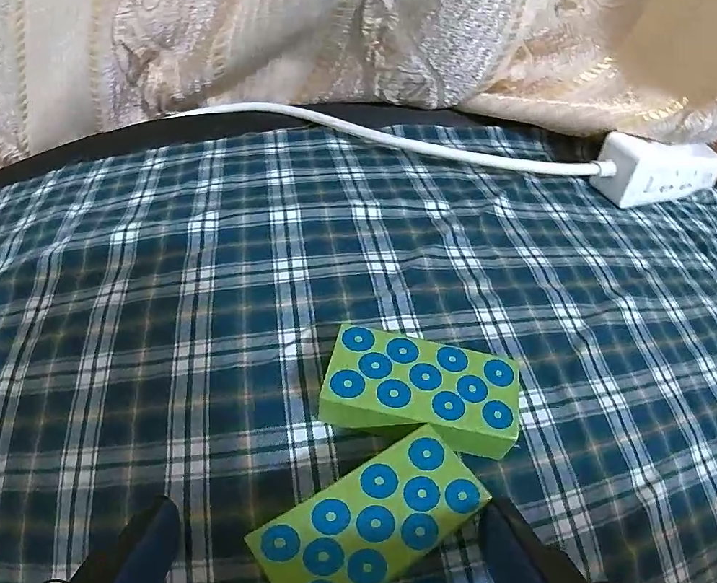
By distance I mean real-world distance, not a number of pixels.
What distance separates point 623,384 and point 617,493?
0.049m

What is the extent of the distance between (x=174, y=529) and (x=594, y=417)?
14.1cm

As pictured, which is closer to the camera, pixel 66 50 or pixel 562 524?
pixel 562 524

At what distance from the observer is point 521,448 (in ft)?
0.427

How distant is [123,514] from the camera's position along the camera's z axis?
0.103 meters

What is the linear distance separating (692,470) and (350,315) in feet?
0.489

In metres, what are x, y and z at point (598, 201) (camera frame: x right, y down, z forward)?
(0.154, -0.065, 0.257)

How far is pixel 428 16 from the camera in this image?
21.8 cm

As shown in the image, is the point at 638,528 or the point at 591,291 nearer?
the point at 638,528

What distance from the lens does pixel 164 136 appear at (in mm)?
268

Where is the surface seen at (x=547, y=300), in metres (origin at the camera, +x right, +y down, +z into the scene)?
(0.081, 0.001, 0.180)

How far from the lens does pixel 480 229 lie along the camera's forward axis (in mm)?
211

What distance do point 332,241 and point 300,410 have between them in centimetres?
8.5

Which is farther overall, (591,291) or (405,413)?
(591,291)

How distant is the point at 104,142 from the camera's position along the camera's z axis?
0.265 metres

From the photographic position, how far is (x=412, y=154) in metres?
0.264

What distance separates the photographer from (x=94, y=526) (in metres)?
0.099
